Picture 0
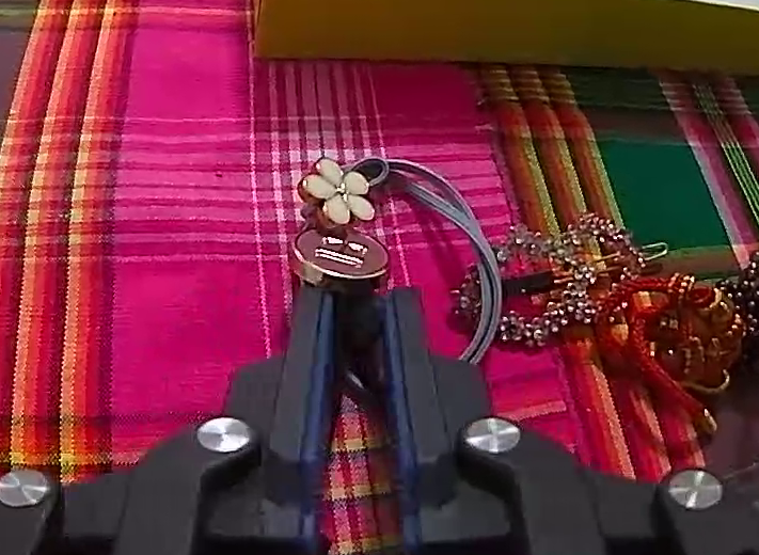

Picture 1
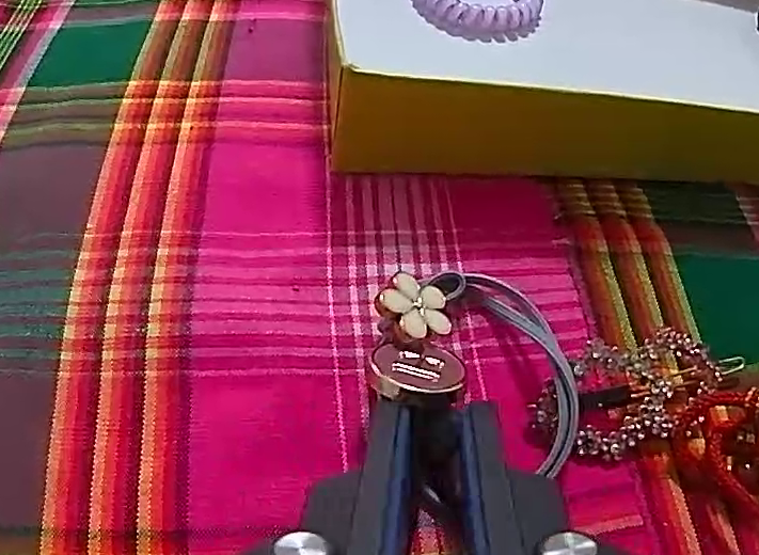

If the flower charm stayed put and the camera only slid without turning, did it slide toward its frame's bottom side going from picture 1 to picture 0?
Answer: Yes
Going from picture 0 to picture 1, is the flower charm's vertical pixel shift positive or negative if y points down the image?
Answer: Positive
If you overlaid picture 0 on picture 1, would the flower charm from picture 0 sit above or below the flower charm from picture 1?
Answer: Above
